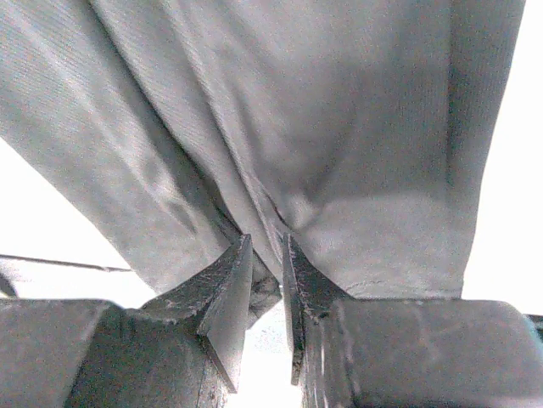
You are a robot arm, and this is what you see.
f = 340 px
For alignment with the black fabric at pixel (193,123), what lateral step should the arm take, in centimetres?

3.2 centimetres to the left

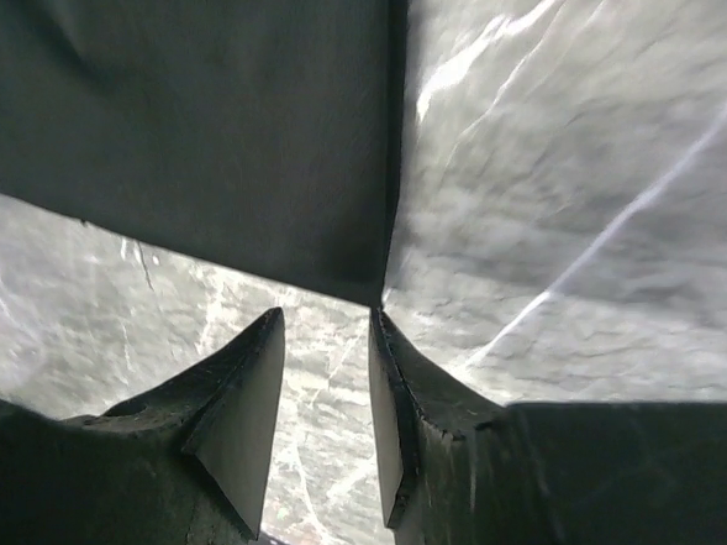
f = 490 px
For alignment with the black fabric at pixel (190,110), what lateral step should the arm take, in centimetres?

4.7 centimetres to the left

